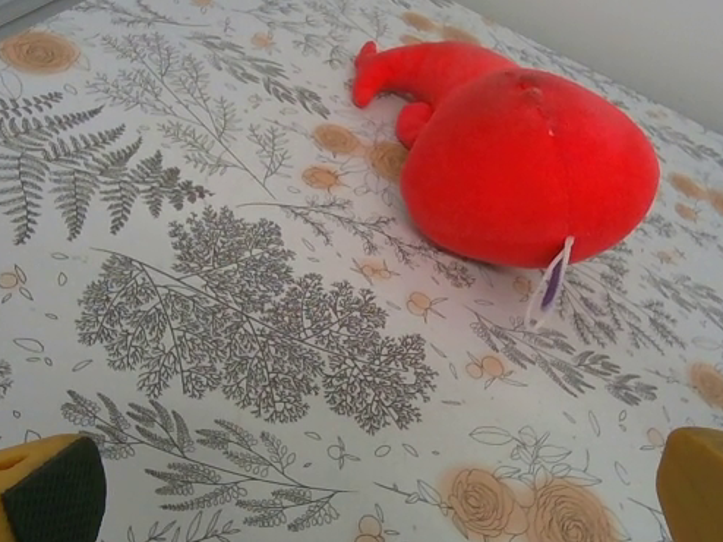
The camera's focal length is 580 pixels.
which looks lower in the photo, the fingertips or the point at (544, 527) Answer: The point at (544, 527)
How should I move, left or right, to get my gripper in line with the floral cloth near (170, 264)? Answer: left
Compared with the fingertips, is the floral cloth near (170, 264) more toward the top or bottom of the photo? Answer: Top
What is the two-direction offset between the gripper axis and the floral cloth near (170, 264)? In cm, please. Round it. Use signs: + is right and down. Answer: -9, +5
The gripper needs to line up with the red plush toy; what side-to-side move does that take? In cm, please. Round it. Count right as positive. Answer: +7
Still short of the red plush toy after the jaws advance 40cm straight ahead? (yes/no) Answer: No
